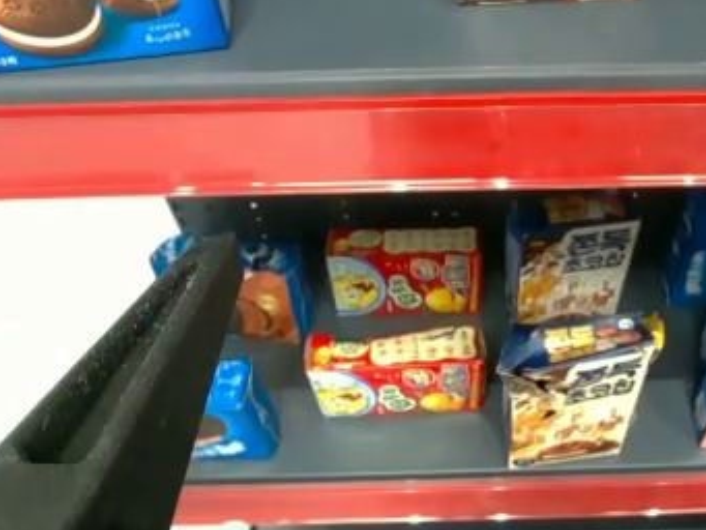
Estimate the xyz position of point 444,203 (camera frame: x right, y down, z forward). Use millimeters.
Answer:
(91, -60, 662)

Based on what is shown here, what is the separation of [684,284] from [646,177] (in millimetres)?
411

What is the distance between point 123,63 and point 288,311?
37.8 cm

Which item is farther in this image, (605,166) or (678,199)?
(678,199)

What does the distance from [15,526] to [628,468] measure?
57.0 cm

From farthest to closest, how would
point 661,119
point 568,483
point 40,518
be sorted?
point 568,483, point 661,119, point 40,518

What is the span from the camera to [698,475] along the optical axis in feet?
1.778

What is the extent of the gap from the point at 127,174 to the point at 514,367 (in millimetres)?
287

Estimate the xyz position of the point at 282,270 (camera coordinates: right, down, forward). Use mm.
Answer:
(-62, 5, 636)

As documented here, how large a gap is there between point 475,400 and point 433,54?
37.4 centimetres

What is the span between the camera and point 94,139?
30.1 centimetres

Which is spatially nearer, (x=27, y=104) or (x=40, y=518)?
(x=40, y=518)

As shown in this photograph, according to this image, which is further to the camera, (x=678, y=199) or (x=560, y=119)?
(x=678, y=199)

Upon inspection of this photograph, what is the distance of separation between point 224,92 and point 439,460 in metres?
0.396

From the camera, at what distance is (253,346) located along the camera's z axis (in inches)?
26.59

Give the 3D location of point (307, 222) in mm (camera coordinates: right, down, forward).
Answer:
(-42, -41, 684)

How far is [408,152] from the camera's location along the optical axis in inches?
11.21

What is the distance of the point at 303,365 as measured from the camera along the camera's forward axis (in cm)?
65.7

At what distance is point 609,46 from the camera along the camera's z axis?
0.281m

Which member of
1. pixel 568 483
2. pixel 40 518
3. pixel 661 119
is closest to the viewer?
pixel 40 518

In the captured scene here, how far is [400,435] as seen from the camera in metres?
0.597

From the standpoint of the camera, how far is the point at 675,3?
0.299m

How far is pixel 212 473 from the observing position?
597 millimetres
